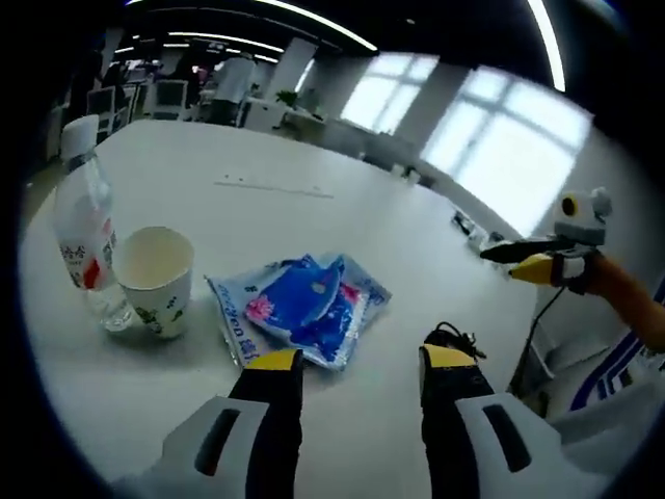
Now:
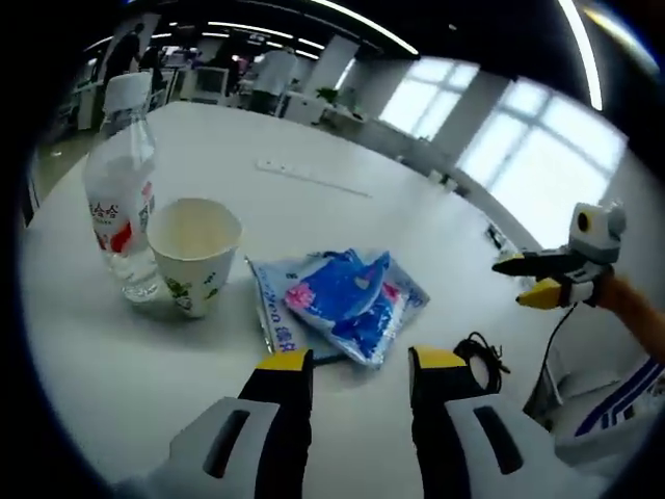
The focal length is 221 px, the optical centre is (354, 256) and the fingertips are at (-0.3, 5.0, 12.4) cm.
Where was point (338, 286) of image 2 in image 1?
[296, 293]
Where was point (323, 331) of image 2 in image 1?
[283, 340]
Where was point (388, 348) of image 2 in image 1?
[351, 349]
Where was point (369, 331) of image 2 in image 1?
[330, 334]
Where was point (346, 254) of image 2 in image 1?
[303, 260]
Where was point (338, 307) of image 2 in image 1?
[297, 314]
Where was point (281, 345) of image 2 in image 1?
[246, 357]
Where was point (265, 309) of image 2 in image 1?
[227, 325]
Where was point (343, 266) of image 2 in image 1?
[300, 273]
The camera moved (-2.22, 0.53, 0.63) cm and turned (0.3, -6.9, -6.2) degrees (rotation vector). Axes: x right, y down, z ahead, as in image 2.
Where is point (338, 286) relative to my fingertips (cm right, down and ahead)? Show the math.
In image 1: (296, 293)
Lens distortion: too large to triangulate
Depth ~ 22.6 cm
Right of the camera = (x - centre x) * depth / focal length = (338 - 354) * 22.6 / 221 = -1.6 cm
Down from the camera = (y - centre y) * depth / focal length = (286 - 256) * 22.6 / 221 = 3.1 cm
Offset = (right, down, depth) - fingertips = (-1.6, 3.1, 22.6) - (-0.3, 5.0, 12.4) = (-1.3, -1.9, 10.2) cm
Would the fingertips close on that exact spot? no
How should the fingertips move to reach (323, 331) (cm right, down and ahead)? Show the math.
In image 1: (283, 340)
Lens distortion: too large to triangulate
Depth ~ 17.3 cm
Right of the camera ~ -2.5 cm
Down from the camera ~ 6.2 cm
Offset = (right, down, depth) - fingertips = (-2.5, 6.2, 17.3) - (-0.3, 5.0, 12.4) = (-2.2, 1.2, 4.9) cm
Would the fingertips close on that exact spot? no
